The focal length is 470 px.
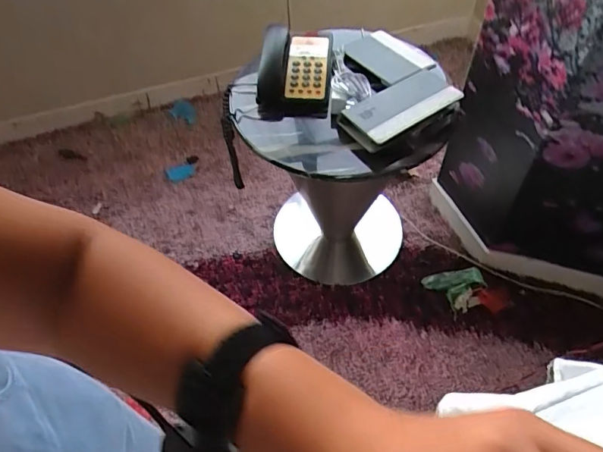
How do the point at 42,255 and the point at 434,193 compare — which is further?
the point at 434,193

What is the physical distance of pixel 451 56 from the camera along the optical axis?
207.6 cm

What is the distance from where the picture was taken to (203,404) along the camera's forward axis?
0.22 m

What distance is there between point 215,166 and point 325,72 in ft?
2.03

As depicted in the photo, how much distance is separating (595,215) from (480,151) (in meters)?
0.31

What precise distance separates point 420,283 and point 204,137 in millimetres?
834

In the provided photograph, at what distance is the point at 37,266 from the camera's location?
250mm

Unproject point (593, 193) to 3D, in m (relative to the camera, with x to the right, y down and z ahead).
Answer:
(0.658, -0.073, 1.029)

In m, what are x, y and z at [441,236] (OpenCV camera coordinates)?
(0.424, 0.031, 1.393)

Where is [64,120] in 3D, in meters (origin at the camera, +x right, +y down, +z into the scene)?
(-0.764, -0.342, 1.530)

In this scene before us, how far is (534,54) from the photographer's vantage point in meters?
0.91

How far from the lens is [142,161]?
150.5 centimetres

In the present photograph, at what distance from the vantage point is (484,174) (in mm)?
1209

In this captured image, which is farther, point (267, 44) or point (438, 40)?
point (438, 40)

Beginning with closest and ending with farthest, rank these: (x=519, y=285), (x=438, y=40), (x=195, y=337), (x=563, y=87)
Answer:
(x=195, y=337) < (x=563, y=87) < (x=519, y=285) < (x=438, y=40)

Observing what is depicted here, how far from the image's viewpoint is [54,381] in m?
0.45

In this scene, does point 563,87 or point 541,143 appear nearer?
point 563,87

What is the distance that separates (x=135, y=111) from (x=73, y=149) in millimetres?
231

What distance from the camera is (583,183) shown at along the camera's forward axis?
1.02 meters

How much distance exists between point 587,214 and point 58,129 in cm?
156.4

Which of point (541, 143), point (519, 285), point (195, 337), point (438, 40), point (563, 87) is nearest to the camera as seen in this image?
point (195, 337)

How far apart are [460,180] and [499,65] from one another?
14.22 inches

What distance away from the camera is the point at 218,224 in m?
1.40
